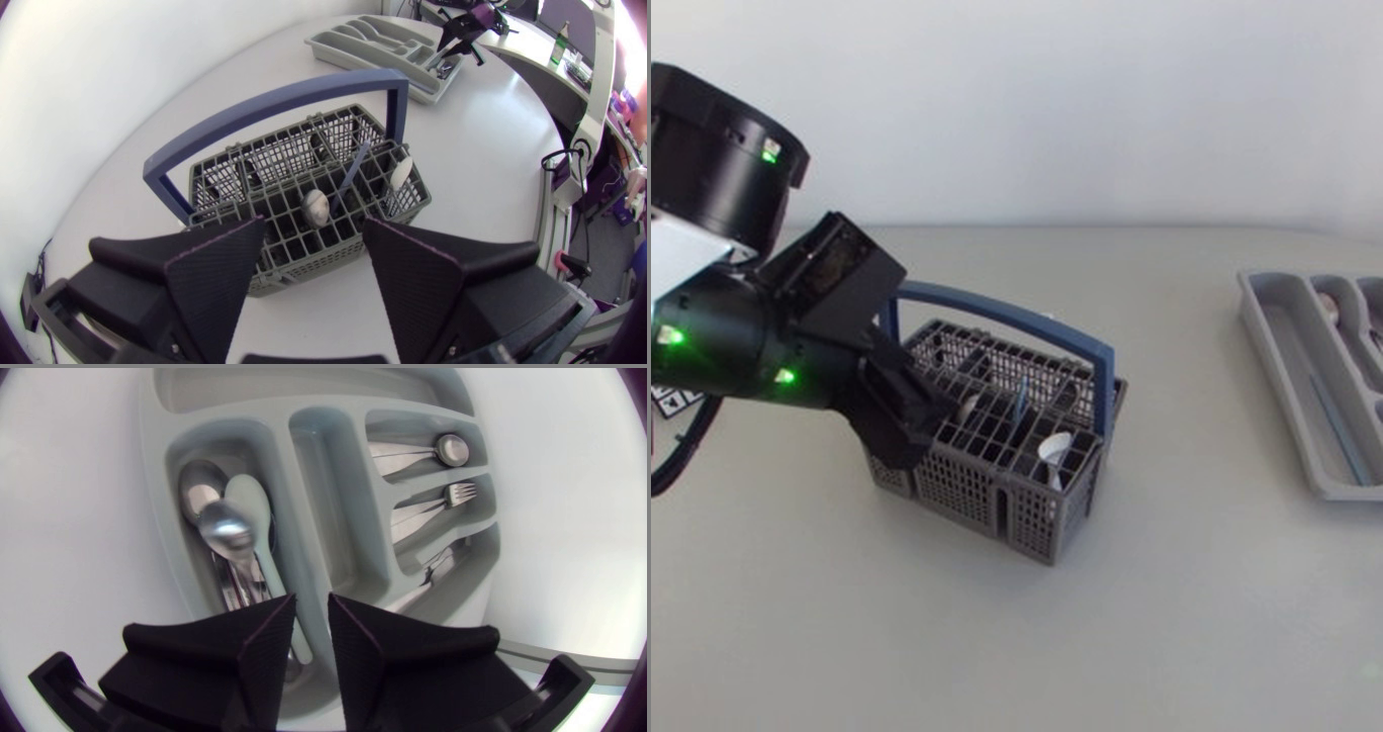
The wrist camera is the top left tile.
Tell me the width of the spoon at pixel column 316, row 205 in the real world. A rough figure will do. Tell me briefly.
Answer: Close to 0.02 meters.
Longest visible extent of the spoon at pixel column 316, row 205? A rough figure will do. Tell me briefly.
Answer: Somewhere around 0.03 meters.
